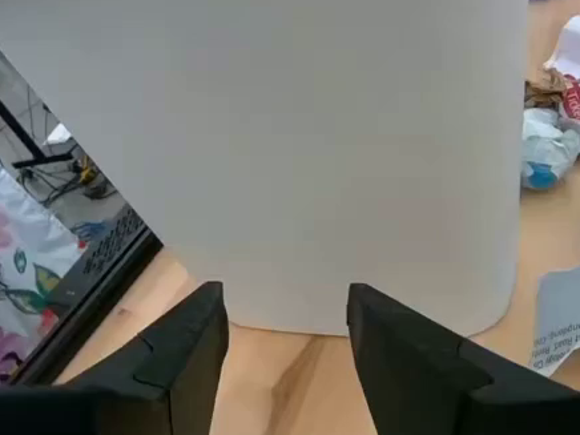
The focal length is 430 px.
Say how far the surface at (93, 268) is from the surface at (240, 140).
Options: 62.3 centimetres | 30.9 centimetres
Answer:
62.3 centimetres
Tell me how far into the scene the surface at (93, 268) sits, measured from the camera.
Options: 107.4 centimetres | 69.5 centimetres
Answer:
69.5 centimetres
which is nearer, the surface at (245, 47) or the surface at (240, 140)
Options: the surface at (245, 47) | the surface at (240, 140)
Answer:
the surface at (245, 47)
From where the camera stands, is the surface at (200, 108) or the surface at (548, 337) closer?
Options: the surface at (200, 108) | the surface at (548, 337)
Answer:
the surface at (200, 108)
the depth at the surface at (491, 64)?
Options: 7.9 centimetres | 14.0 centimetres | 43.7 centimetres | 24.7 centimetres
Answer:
14.0 centimetres
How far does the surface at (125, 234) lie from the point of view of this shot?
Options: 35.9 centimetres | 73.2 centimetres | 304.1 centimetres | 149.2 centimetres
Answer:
73.2 centimetres
